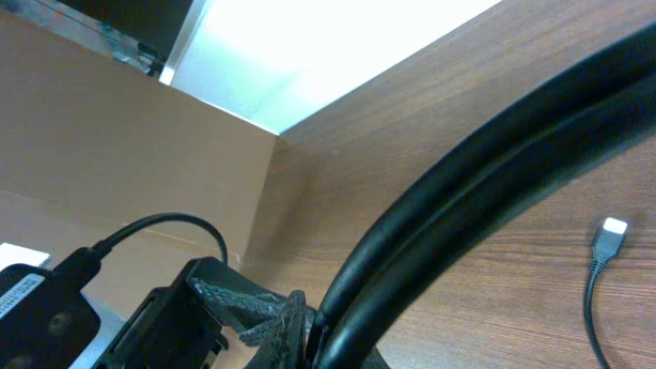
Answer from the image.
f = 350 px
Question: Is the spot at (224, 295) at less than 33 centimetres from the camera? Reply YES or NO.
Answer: YES

